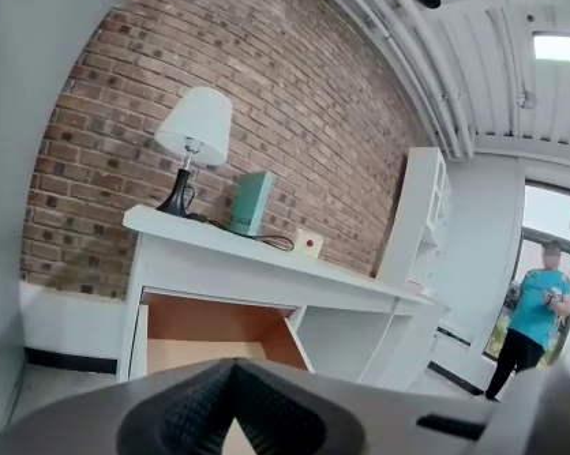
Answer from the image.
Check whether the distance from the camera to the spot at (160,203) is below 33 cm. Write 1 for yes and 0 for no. 0
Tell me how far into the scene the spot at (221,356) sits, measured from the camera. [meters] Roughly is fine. Looks like 0.32 m.
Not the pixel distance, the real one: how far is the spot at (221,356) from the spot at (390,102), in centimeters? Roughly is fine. About 196 cm, straight-line.
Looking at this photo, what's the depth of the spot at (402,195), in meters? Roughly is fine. 1.62 m or so.
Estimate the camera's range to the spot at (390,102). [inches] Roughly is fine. 60 in from the camera.
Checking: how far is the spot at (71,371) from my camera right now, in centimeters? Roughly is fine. That's 39 cm.
